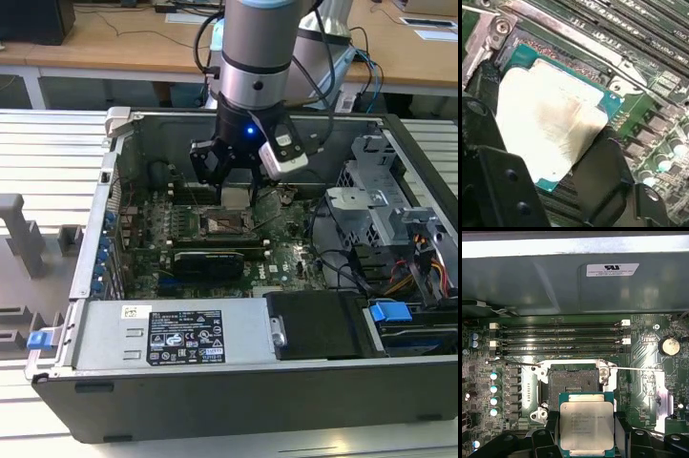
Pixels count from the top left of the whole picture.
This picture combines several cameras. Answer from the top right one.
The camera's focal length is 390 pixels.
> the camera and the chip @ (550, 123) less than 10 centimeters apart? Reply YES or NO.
NO.
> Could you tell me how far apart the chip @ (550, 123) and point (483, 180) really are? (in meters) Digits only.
0.067
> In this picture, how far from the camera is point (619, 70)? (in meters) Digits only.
0.215
